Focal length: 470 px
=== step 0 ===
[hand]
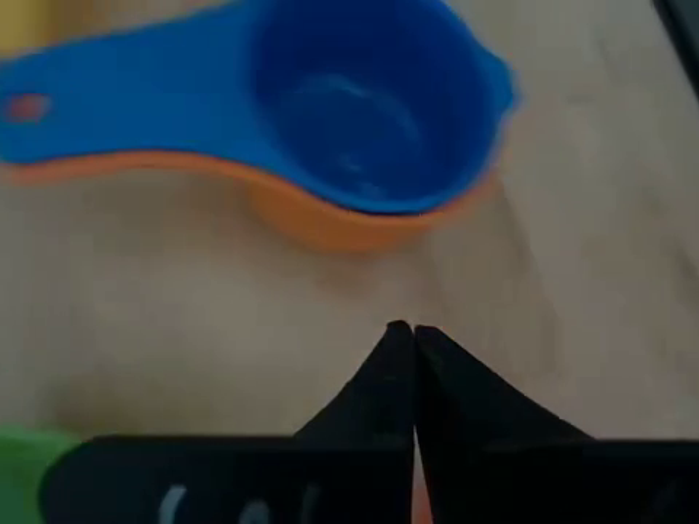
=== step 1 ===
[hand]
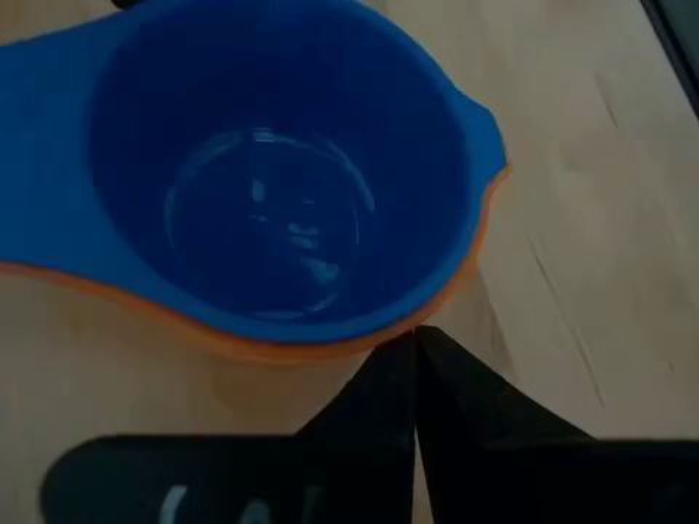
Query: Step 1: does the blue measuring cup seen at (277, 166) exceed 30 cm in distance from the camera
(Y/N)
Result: N
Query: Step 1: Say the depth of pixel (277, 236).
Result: 13.3 cm
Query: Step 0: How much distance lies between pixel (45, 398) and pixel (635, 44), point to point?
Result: 32.3 cm
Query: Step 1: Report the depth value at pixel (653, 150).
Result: 20.6 cm
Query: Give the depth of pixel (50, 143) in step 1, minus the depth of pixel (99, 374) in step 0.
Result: -6.3 cm
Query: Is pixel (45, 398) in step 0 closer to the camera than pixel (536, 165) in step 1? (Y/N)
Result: Y
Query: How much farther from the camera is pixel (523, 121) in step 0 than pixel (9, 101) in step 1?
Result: 13.5 cm
